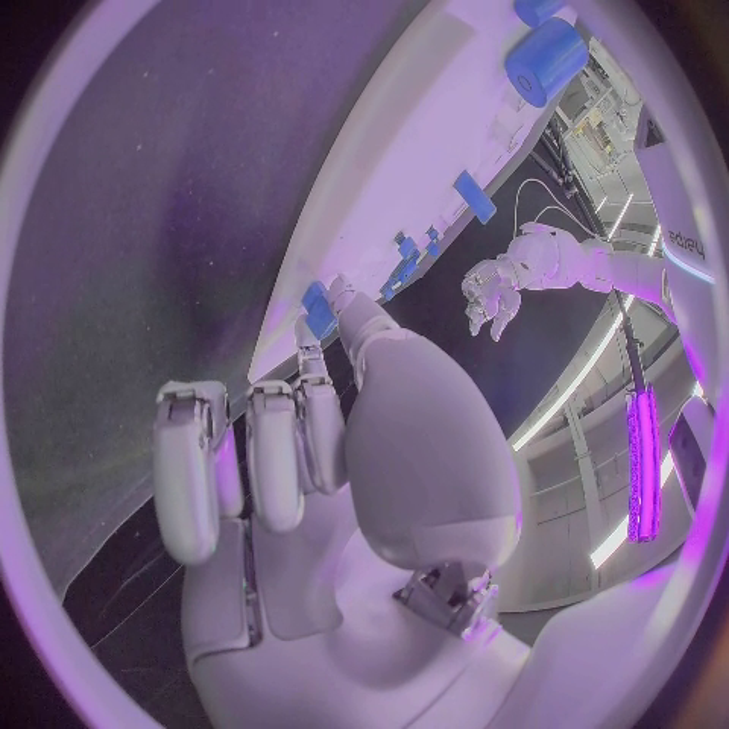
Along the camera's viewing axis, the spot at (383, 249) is 147 mm out.
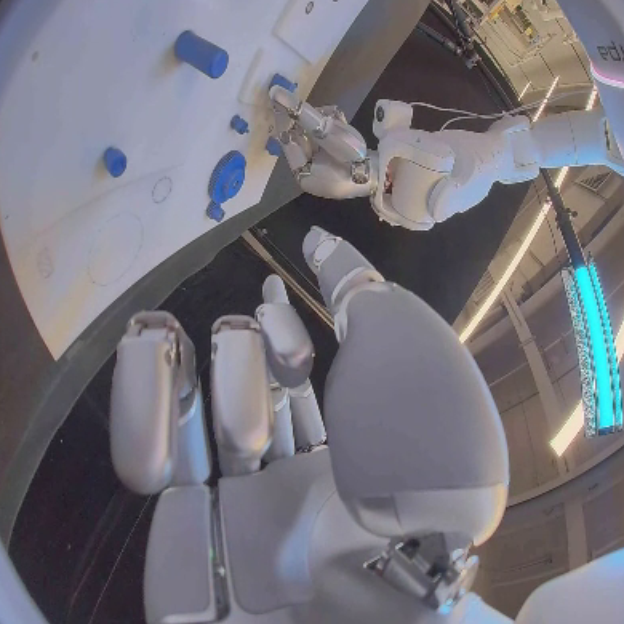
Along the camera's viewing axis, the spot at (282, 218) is 1125 mm out.
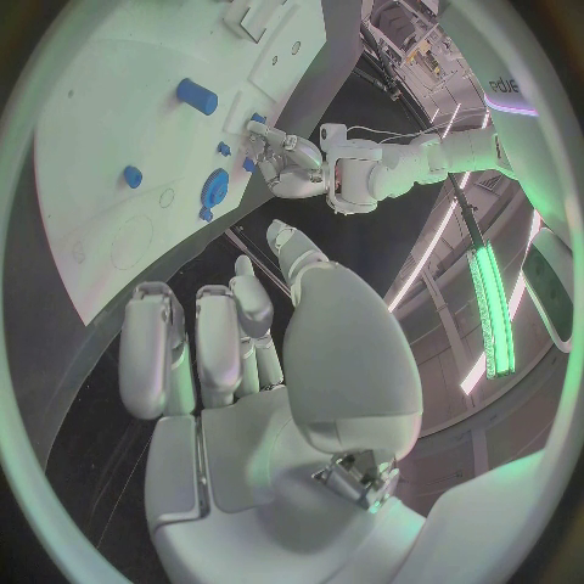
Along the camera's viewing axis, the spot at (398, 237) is 1100 mm out.
